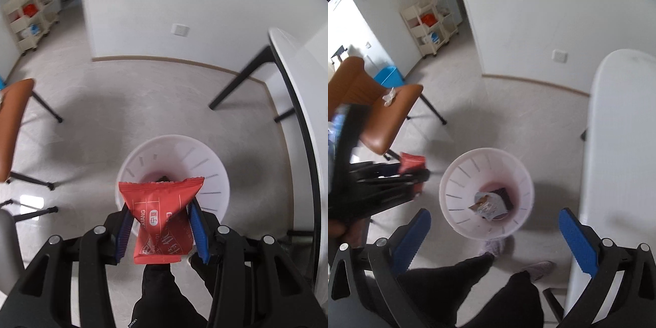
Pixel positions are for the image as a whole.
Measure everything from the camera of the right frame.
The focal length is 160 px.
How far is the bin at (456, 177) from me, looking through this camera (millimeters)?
464mm
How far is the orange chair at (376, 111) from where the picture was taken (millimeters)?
709mm
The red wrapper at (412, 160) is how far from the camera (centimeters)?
21cm
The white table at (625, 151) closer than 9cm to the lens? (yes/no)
no
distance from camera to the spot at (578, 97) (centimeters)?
105cm
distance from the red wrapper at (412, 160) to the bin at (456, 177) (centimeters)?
26cm
